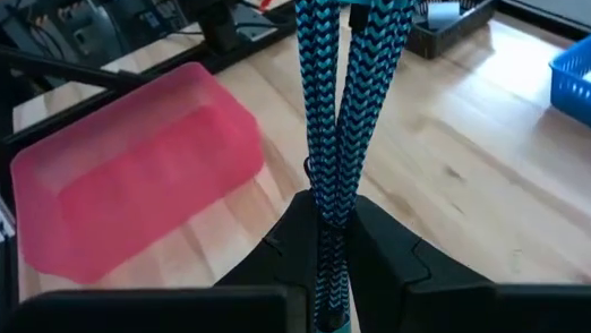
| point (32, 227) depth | 36.9 centimetres. |
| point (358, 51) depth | 7.6 centimetres. |
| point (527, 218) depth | 33.8 centimetres. |
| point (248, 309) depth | 3.5 centimetres. |
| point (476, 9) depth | 47.6 centimetres. |
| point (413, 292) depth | 6.0 centimetres. |
